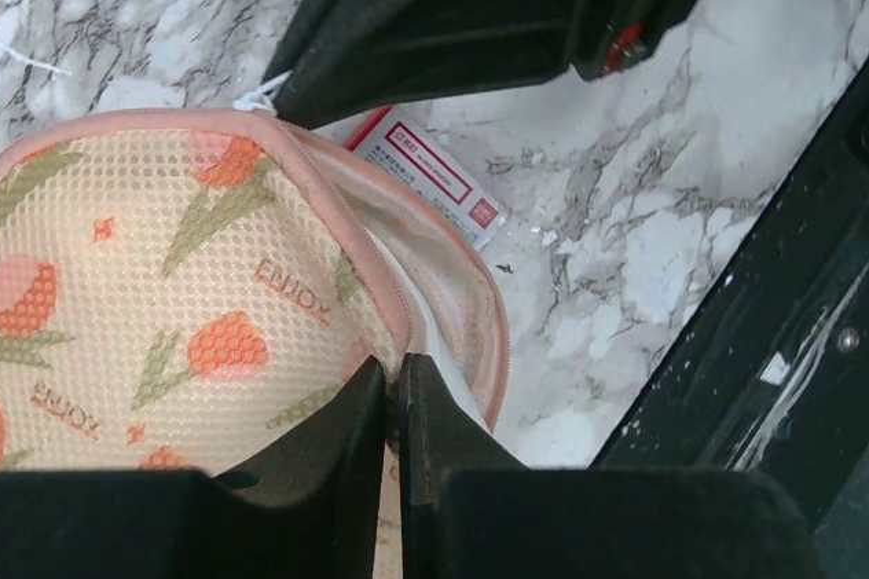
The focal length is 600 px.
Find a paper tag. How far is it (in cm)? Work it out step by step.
Position in the image: (388, 143)
Opposite edges: (365, 122), (498, 226)
Size in the image = √((498 - 365)² + (226 - 122)²) = 169 px
Actual size ≈ 7.1 cm
Depth = focal length · actual size / size in the image = 600 · 7.1 / 169 = 25.2 cm
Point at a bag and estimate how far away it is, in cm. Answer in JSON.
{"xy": [186, 260], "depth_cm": 15.3}
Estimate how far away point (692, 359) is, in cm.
29.7
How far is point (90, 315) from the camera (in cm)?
15.7
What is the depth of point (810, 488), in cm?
30.9
